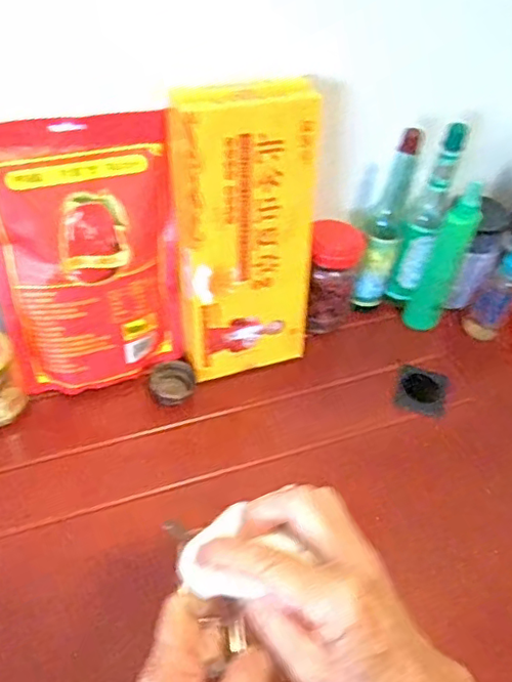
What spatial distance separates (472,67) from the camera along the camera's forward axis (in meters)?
0.771

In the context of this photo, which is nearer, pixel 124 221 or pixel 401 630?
pixel 401 630

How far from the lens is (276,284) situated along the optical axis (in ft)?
2.190

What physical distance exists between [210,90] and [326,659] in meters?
0.479

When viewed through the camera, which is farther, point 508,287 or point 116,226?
point 508,287

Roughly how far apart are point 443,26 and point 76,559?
753 millimetres

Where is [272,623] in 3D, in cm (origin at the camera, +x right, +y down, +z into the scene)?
(0.8, 13.7, 29.4)

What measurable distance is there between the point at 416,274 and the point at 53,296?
1.423ft

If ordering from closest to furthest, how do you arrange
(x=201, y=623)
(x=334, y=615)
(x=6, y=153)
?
1. (x=334, y=615)
2. (x=201, y=623)
3. (x=6, y=153)

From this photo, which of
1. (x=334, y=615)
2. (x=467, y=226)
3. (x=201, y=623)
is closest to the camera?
(x=334, y=615)

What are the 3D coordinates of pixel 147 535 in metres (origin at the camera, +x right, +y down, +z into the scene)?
(-0.122, 0.218, 0.683)

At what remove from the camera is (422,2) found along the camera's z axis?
771mm

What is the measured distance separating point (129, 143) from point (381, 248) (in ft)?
1.016

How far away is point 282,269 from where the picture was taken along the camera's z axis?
2.161 ft

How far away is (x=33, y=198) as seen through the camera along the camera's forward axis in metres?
0.556

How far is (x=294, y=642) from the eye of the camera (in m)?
0.290

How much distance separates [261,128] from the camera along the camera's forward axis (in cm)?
56.4

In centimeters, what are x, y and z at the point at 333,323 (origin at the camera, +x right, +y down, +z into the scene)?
(9.5, -2.2, 76.8)

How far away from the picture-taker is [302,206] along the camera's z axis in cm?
62.8

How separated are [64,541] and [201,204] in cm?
38.0

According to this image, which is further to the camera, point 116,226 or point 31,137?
point 116,226

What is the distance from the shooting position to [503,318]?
77.5 centimetres

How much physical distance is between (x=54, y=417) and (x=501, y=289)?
55.1cm
